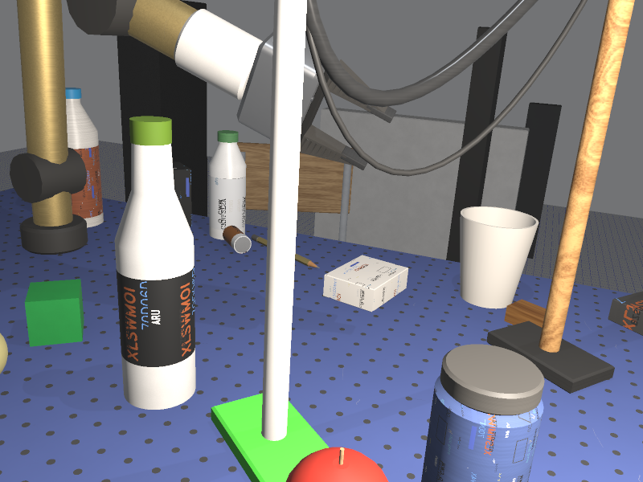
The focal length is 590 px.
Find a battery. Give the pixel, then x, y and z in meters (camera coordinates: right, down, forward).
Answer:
(236, 239), at (-0.117, -0.002, 0.823)

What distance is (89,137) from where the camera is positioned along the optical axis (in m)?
0.865

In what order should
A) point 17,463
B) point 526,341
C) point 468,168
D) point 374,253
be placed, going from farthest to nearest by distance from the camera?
1. point 468,168
2. point 374,253
3. point 526,341
4. point 17,463

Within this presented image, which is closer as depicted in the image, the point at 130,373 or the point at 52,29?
the point at 130,373

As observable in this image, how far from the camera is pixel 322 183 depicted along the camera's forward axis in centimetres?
215.6

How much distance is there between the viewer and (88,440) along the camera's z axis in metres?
0.446

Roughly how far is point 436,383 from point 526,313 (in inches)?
12.40

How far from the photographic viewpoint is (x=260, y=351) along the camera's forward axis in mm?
584

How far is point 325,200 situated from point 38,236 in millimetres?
1460

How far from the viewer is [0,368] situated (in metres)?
0.493

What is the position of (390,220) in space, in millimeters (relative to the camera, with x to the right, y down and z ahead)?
(315, -94, 2727)

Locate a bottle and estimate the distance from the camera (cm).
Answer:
[155,276], 44.8 cm

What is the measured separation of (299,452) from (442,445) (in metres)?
0.110

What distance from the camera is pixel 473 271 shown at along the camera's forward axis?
0.702 meters

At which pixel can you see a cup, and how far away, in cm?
(493,254), 67.9 cm

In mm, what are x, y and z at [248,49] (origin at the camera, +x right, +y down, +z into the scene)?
(-63, -167, 517)

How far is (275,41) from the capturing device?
34.7cm

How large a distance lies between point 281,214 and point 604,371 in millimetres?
371

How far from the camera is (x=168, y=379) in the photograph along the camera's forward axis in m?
0.480

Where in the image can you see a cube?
(55, 312)

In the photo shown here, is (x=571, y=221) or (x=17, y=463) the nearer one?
(x=17, y=463)
